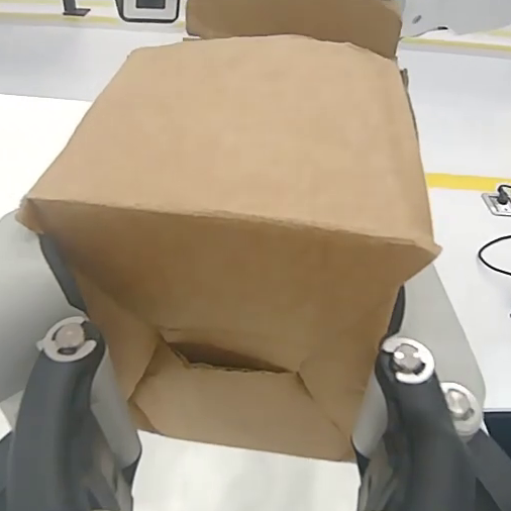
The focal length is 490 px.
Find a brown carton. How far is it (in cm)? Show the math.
Position in the image: (233, 207)
Endpoints: (23, 205), (426, 264)
Apparent span = sqrt((426 - 23)^2 + (264 - 205)^2) = 407 px
Physical span: about 7.6 cm
Distance from the camera = focal length * physical span / apparent span = 490 * 7.6 / 407 = 9.1 cm
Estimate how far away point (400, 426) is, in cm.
7.9
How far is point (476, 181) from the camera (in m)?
1.765
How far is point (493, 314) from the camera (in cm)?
126.0
